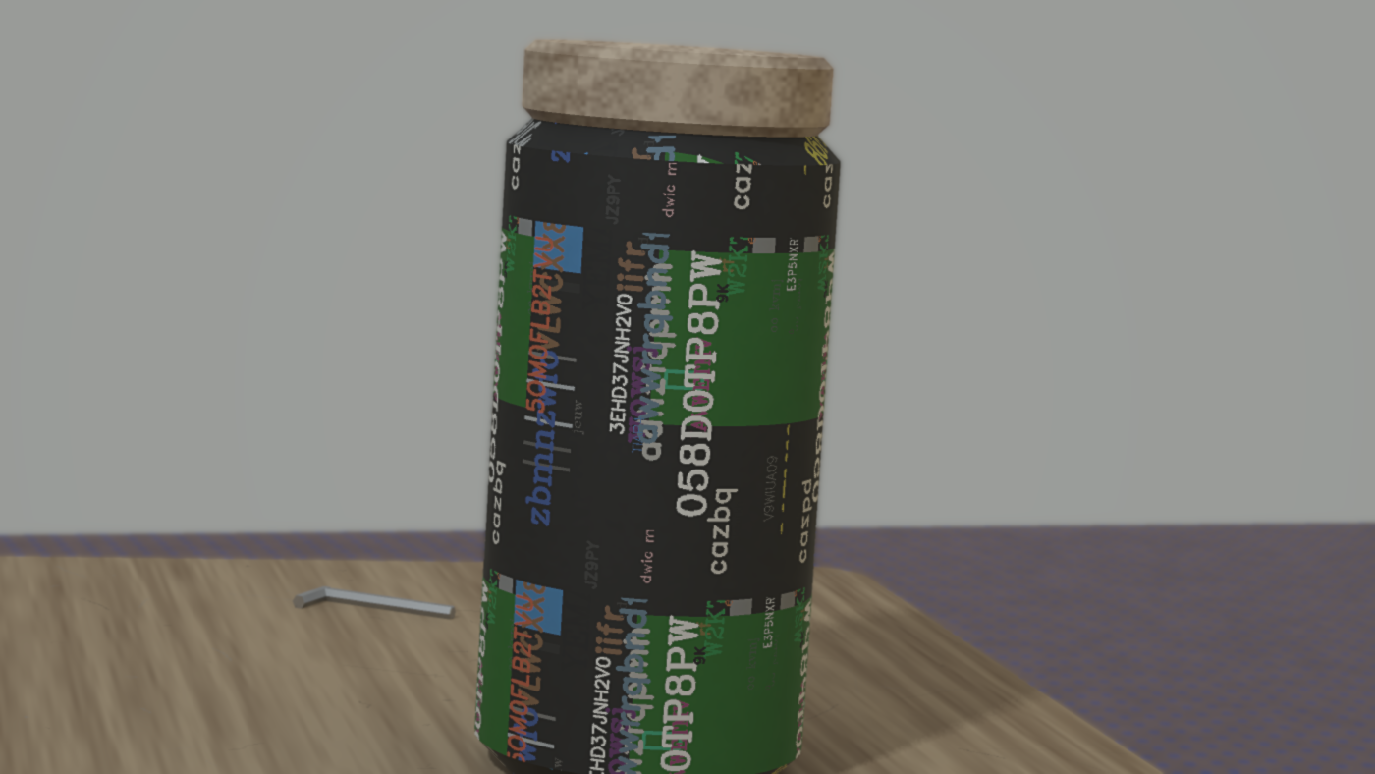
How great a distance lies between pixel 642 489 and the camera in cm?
57.9

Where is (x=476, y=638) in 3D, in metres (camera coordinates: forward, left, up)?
(0.727, 0.050, -0.059)

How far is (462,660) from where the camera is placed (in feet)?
2.31

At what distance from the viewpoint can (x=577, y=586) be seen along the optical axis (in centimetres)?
58.4

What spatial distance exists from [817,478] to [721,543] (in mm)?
31

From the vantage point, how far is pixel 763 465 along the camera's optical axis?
0.59 metres

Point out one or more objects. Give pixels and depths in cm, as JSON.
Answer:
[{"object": "jar", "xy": [657, 410], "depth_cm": 57.7}]

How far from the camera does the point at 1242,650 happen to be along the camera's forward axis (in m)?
4.67

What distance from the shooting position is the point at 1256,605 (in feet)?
16.50

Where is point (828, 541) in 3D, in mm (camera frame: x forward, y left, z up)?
(5369, -245, -269)

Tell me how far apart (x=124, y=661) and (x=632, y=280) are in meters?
0.18

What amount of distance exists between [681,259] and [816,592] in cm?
24.9

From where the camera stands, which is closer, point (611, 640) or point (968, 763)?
point (611, 640)

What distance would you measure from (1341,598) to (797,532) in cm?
467.3

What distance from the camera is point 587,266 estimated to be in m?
0.58

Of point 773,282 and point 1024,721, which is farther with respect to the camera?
point 1024,721

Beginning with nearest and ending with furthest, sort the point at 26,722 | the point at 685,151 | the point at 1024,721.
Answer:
the point at 685,151 → the point at 26,722 → the point at 1024,721

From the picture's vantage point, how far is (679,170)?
0.57 metres
